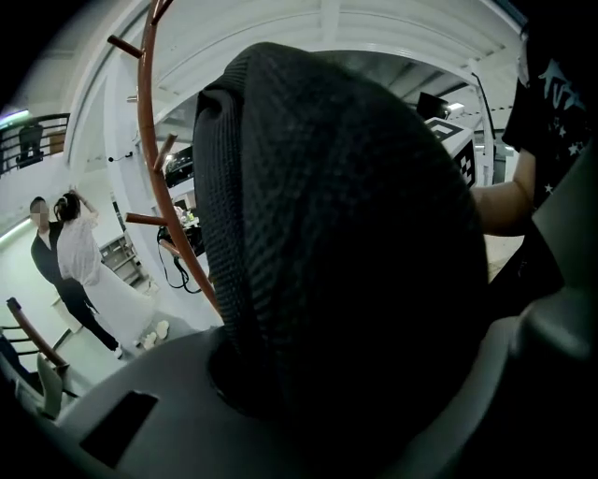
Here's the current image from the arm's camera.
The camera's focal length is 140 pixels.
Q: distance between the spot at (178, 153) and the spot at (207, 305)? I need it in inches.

44.0 inches

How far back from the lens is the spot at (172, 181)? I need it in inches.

21.8 inches

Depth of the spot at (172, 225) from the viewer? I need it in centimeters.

25.4 centimeters

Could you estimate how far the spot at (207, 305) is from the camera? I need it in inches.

39.2 inches

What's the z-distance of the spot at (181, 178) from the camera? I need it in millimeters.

585 millimeters

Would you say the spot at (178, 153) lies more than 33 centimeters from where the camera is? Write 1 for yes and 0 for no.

1

